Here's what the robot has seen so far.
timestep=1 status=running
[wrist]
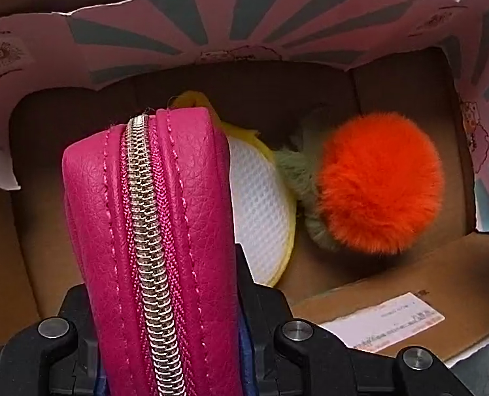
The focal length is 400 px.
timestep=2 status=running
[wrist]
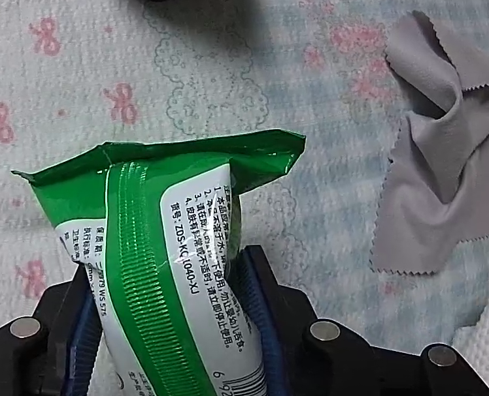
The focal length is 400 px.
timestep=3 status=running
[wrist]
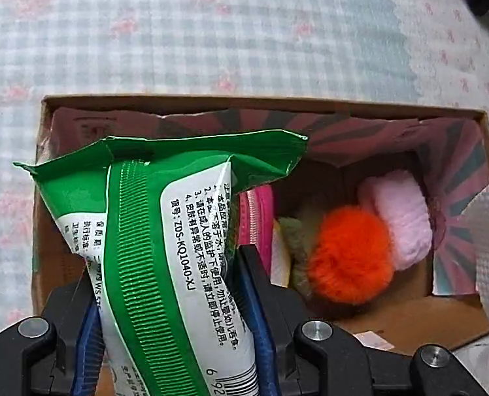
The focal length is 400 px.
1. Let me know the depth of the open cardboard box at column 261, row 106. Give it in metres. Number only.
0.228
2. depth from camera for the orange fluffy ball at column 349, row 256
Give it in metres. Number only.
0.273
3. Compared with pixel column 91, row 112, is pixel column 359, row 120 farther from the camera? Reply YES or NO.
YES.
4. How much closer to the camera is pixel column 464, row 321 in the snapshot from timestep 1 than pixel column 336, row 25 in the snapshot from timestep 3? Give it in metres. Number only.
0.188
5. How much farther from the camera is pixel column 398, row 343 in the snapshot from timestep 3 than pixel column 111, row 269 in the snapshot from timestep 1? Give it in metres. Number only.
0.174
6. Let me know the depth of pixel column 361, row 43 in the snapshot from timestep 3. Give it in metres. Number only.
0.362
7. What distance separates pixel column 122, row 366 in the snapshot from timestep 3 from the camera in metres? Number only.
0.082
